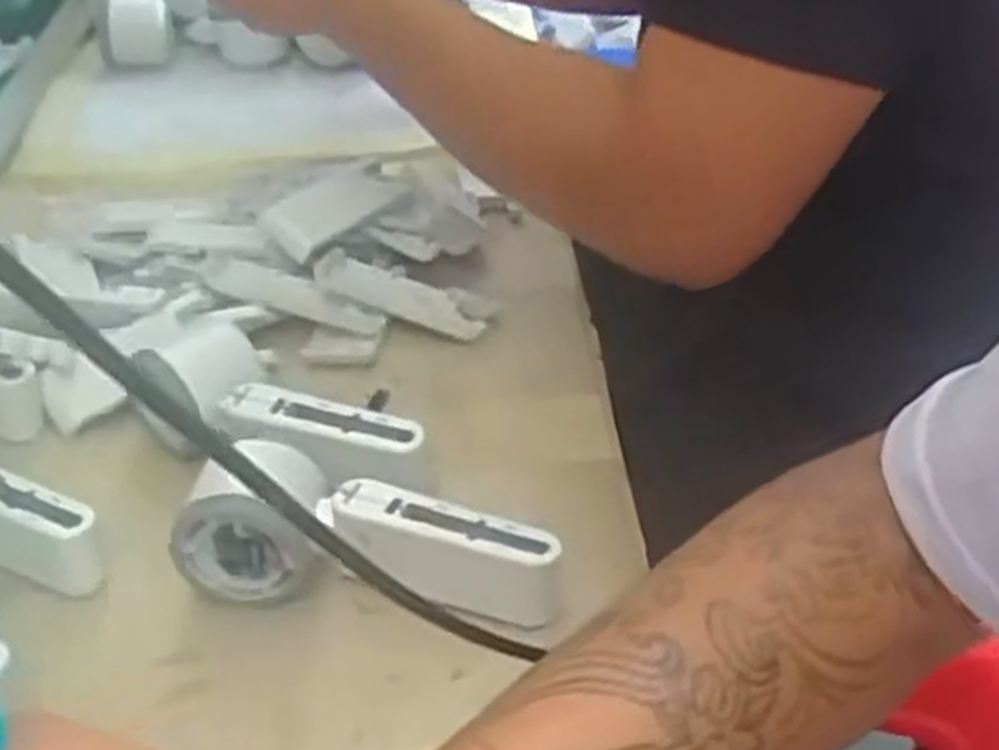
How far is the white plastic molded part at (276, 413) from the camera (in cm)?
59.3
